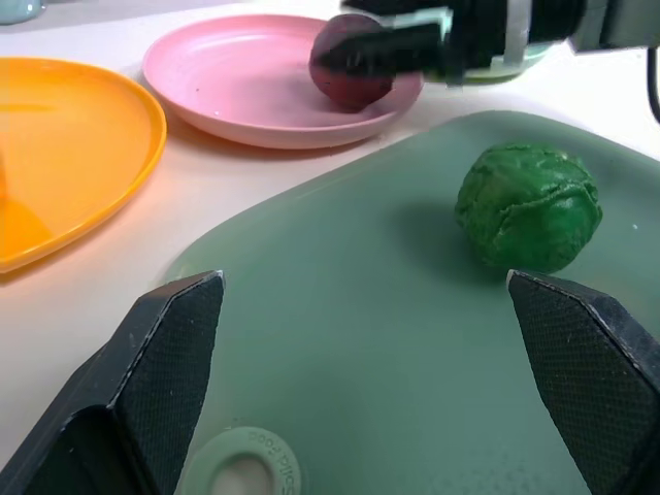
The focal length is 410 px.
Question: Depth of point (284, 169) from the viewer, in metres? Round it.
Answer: The camera is 0.24 metres from point (284, 169).

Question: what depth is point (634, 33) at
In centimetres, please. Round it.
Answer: It's roughly 21 centimetres from the lens.

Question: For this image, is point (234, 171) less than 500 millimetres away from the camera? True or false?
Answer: true

